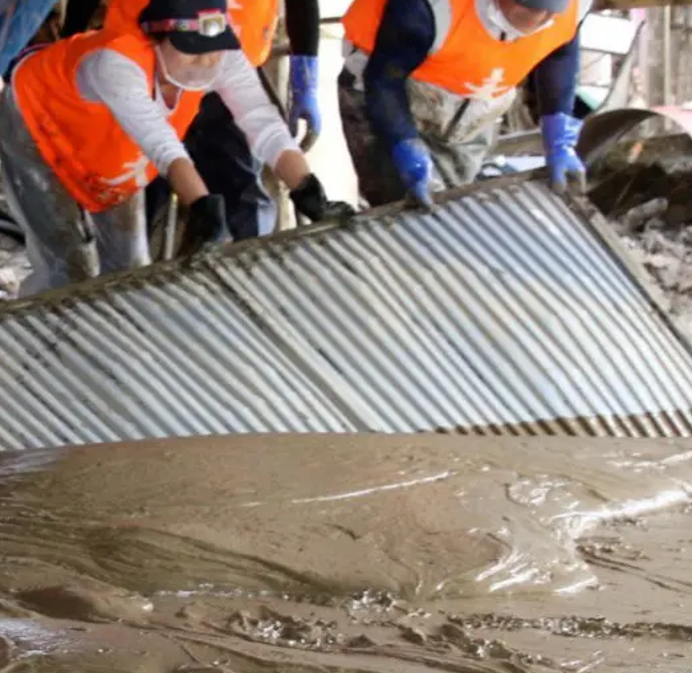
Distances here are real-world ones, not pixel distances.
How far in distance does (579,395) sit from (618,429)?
15 centimetres

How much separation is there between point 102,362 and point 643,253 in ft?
20.6

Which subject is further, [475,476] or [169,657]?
[475,476]

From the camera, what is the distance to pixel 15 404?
4237 millimetres

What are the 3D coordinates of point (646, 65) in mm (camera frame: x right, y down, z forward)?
(2926, -2645, 15410)

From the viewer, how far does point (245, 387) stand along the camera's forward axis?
442 cm

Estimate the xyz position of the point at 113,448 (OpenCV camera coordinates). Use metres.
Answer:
(-0.60, 0.29, 4.04)

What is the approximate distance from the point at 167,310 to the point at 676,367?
1.59 metres

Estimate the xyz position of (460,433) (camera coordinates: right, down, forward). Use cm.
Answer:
(32, 28, 449)

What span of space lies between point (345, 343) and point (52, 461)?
3.34 feet

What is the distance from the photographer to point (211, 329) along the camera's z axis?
4.50m

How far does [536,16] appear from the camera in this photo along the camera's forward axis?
543 centimetres

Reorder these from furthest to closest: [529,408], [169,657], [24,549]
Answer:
[529,408]
[24,549]
[169,657]

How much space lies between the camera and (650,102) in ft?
50.8

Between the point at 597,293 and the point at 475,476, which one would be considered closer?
the point at 475,476

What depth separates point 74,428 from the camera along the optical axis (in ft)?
13.9

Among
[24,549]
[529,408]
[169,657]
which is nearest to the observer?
[169,657]

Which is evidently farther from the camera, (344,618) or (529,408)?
(529,408)

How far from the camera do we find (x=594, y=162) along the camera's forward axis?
1110 centimetres

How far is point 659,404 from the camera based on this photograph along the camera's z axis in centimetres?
479

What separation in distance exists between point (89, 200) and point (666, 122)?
707cm

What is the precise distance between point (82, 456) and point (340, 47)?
169 inches

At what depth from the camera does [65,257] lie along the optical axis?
5.48m
